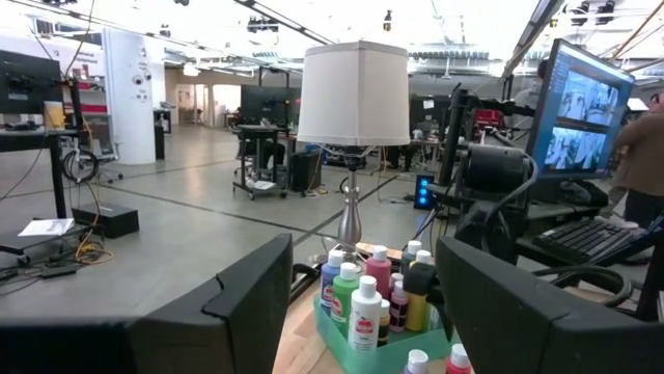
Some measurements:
From the lens, the surface at (119, 212) is about 2.62 m away.
The surface at (215, 226) lies at roughly 2.84 m from the camera.
Checking the surface at (201, 80) against the surface at (399, 308), the farther from the camera turns out to be the surface at (201, 80).
In this photo, of the surface at (146, 126) and the surface at (110, 275), the more distant one is the surface at (146, 126).
Looking through the camera, the surface at (397, 236) is about 2.80 m away.
The distance of the surface at (119, 212) from the surface at (215, 226) is about 0.72 m.
